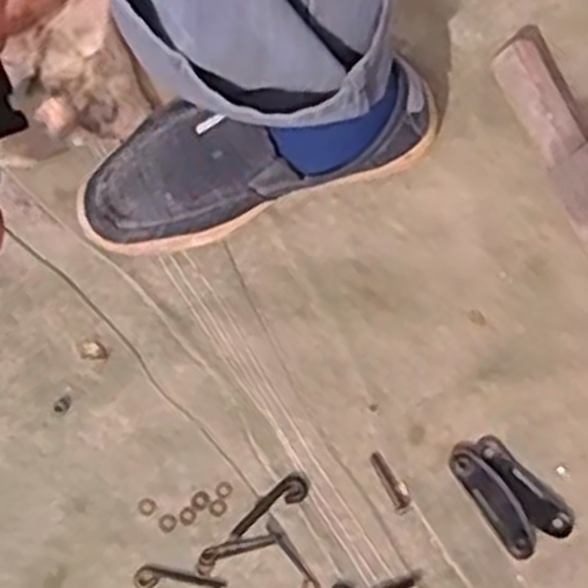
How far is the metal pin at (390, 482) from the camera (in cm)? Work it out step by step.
Edge pixels: (375, 452), (406, 510)
Actual size ~ 4.7 cm
Size in pixels = sqrt((406 - 375)**2 + (510 - 452)**2) = 66 px
Focal length ~ 940 px
Depth = focal length * actual size / size in pixels = 940 * 4.7 / 66 = 66.9 cm
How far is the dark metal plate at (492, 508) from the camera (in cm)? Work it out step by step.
Edge pixels: (456, 445), (533, 554)
Actual size ~ 9.5 cm
Size in pixels = sqrt((533 - 456)**2 + (554 - 445)**2) = 133 px
Depth = focal length * actual size / size in pixels = 940 * 9.5 / 133 = 67.1 cm
